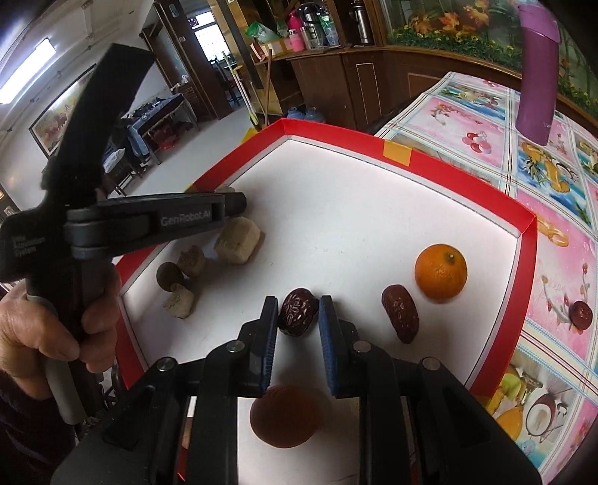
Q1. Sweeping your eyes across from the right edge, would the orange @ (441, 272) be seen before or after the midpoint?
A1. Before

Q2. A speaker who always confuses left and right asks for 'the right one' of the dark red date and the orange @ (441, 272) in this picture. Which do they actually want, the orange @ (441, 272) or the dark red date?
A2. The dark red date

